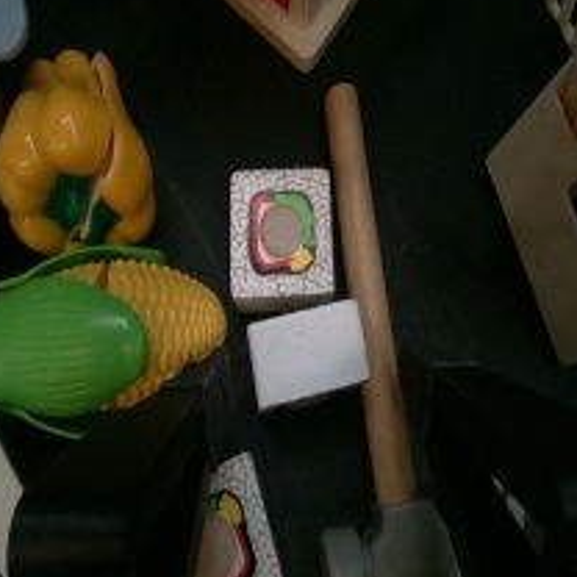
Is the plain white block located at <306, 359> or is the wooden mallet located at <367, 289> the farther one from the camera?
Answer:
The wooden mallet.
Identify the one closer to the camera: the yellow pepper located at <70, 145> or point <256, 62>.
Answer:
The yellow pepper located at <70, 145>.
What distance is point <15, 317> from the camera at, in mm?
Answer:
135 mm.
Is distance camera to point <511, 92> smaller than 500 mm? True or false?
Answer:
True.
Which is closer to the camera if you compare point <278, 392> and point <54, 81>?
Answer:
Point <278, 392>.
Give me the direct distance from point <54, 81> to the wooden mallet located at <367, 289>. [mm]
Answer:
128 mm.
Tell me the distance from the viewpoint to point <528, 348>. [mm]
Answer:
180 mm.
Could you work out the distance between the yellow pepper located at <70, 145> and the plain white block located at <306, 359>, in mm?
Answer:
91 mm.
